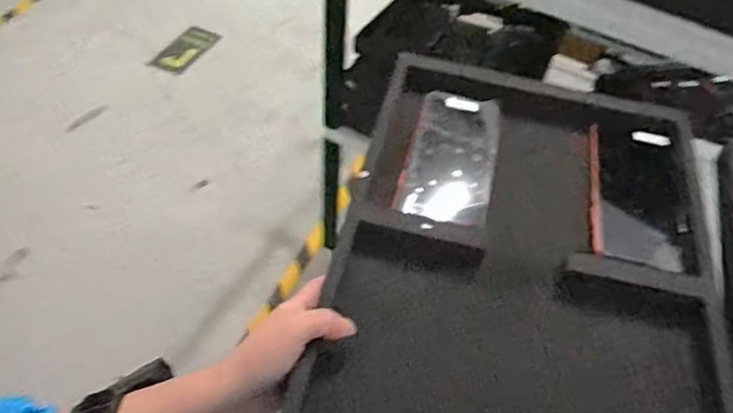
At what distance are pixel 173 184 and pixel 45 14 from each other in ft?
3.242

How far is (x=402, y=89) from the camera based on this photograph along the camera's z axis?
58.5 cm

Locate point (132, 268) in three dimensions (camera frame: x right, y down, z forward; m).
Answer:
(-0.674, 0.177, 1.678)

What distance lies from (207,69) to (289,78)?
12.54 inches

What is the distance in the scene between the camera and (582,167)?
547 millimetres

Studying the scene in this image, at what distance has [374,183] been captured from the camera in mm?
510

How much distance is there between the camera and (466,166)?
54.2cm

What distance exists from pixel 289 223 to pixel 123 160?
2.017ft

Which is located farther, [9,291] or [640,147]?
[9,291]

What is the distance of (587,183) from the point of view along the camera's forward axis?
1.751 feet

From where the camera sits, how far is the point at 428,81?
59.6 centimetres

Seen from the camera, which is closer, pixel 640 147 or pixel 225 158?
pixel 640 147

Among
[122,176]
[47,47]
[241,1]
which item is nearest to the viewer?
[122,176]

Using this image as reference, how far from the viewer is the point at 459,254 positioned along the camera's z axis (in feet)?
1.558

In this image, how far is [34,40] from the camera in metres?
2.142

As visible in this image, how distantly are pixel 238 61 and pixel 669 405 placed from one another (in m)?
2.071

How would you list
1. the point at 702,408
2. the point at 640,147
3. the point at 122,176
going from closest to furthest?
the point at 702,408 < the point at 640,147 < the point at 122,176

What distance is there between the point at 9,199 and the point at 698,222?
1.816 metres

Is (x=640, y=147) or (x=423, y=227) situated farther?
(x=640, y=147)

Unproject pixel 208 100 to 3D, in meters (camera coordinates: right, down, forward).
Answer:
(-0.571, -0.382, 2.109)

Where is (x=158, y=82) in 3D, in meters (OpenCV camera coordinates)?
(-0.762, -0.453, 2.142)

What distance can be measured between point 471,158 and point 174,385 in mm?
322

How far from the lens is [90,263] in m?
1.667
